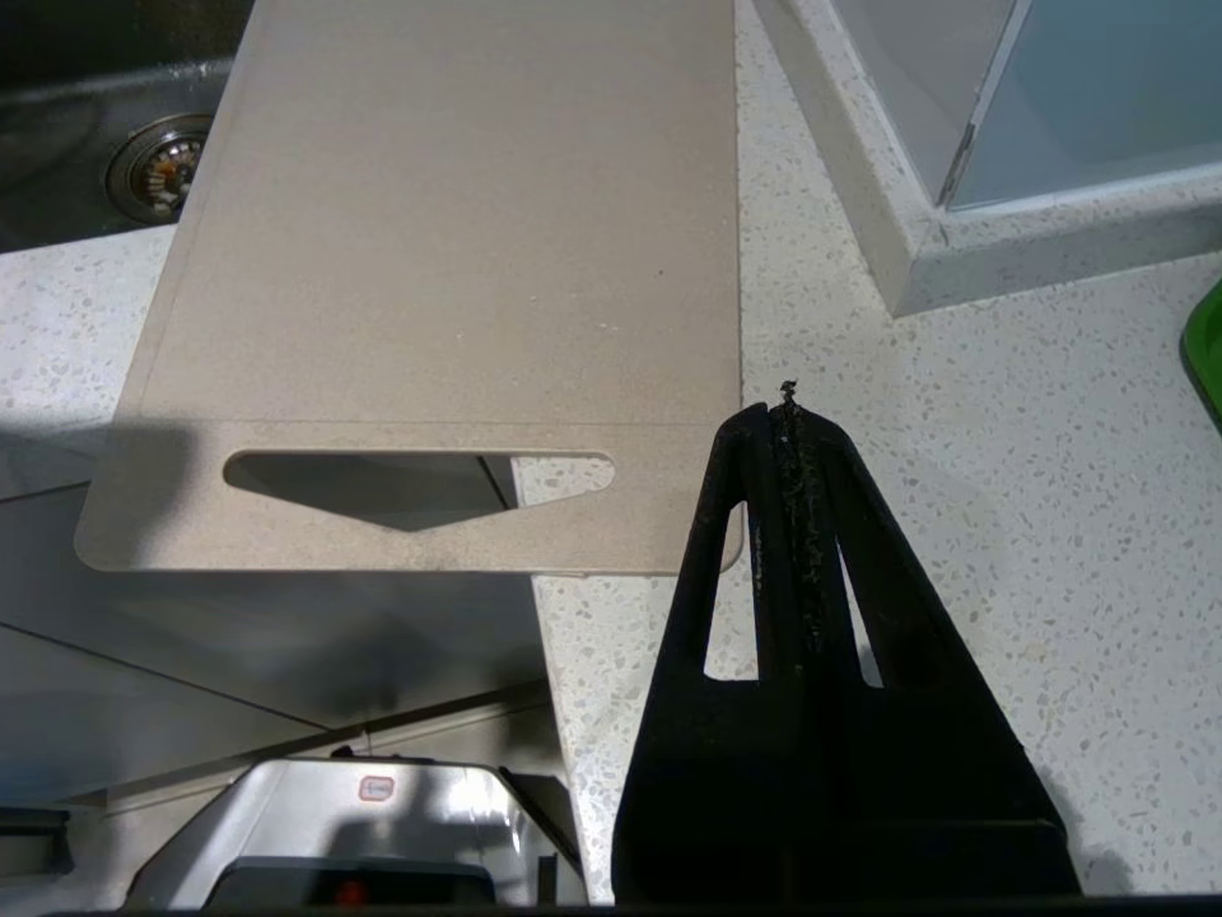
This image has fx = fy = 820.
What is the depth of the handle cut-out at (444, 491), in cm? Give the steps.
True span: about 13.3 cm
Endpoints: (247, 490), (580, 493)
Span in pixels = sqrt((580 - 247)^2 + (493 - 490)^2) = 333 px
Depth = focal length * true span / span in pixels = 820 * 13.3 / 333 = 32.8 cm
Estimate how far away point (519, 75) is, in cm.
39.2
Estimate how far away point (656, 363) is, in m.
0.326
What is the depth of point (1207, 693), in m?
0.273
